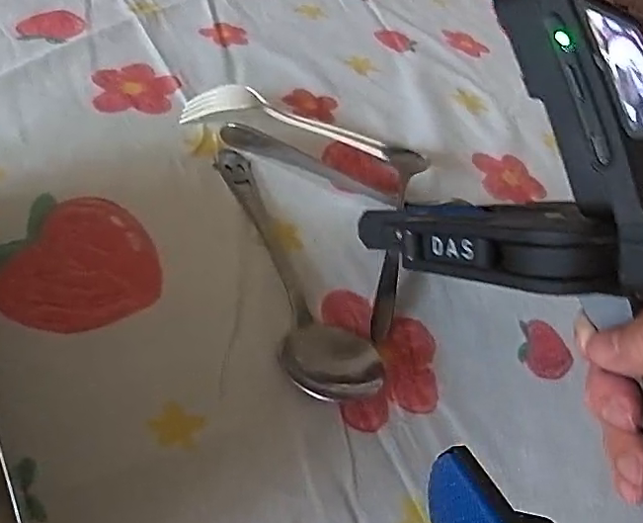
> depth from camera for the spot at pixel (x=491, y=501)
(Unit: meters) A rough figure will do. Digits only.
0.10
> For this image, determine the depth of the spot at pixel (x=39, y=219). (Unit: meters) A rough figure will do. Digits only.
0.27
> For this image, is the spot at pixel (x=192, y=185) less than 0.22 metres away from the camera?
No.
